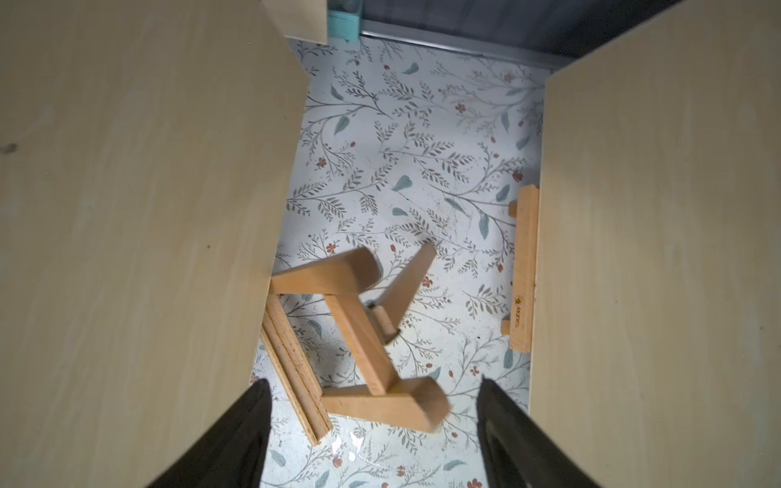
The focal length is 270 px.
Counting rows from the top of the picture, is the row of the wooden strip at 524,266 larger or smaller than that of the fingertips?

Smaller.

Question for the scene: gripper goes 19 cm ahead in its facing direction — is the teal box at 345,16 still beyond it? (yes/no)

Yes.

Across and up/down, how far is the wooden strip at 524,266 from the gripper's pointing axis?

Right by 18 cm, down by 10 cm.

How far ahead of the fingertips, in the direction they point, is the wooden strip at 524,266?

24 cm.

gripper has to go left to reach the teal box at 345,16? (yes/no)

Yes.

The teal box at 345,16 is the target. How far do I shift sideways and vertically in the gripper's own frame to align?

Left by 5 cm, up by 18 cm.

